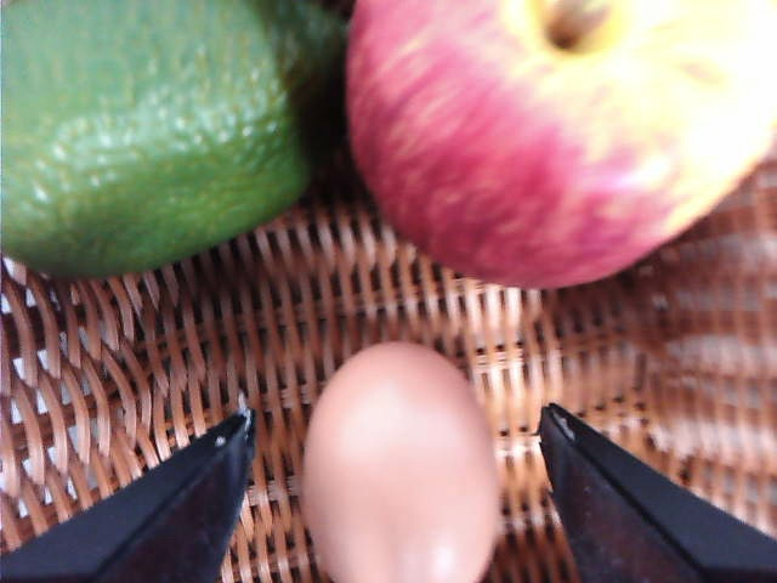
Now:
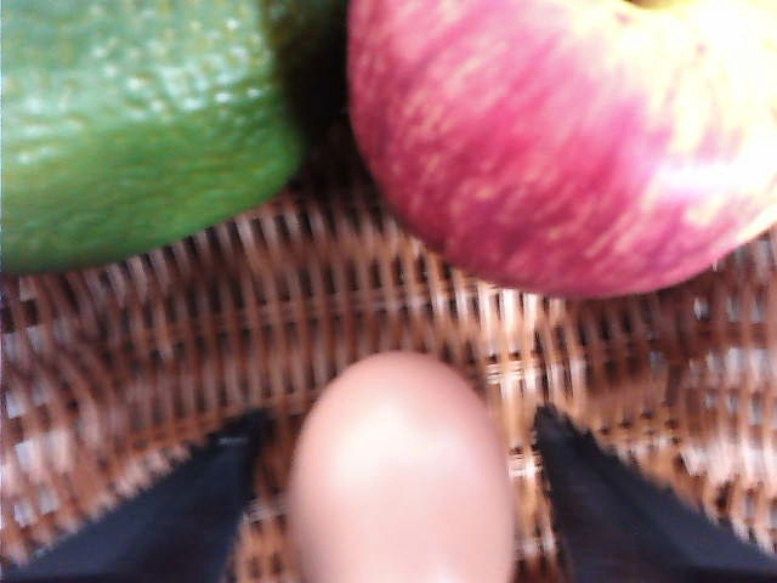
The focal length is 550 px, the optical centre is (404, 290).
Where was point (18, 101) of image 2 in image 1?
[90, 137]
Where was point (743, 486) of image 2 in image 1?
[702, 457]
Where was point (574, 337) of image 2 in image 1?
[551, 330]
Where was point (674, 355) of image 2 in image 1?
[638, 344]
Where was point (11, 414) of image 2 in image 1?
[65, 402]
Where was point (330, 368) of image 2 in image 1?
[337, 362]
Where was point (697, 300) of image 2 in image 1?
[655, 295]
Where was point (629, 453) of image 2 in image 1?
[604, 433]
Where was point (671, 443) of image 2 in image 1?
[641, 424]
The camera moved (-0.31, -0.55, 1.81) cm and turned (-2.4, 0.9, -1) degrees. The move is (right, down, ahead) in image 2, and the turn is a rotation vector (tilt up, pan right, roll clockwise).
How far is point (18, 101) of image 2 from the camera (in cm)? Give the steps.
Match in image 1: (90, 137)
Lens distortion: small
With the camera's turn undone = (90, 137) rotated by (2.4, -0.9, 1) degrees = (77, 105)
Shift in x = 77 − 18 = 59 px
Pixels from centre = 77 − 404 = -327 px
Depth = (focal length × move right − pixels from centre × move ahead) / shift = (550 × (-0.31) − (-327) × 1.81) / 59 = (-170.5 − (-591.87)) / 59 = 421.37 / 59 = 7.1 cm
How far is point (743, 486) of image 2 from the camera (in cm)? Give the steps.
Match in image 1: (702, 457)
Lens distortion: small
With the camera's turn undone = (702, 457) rotated by (2.4, -0.9, 1) degrees = (685, 436)
Shift in x = 685 − 743 = -58 px
Pixels from centre = 685 − 404 = 281 px
Depth = (focal length × move right − pixels from centre × move ahead) / shift = (550 × (-0.31) − 281 × 1.81) / (-58) = (-170.5 − 508.61) / (-58) = -679.11 / (-58) = 11.7 cm
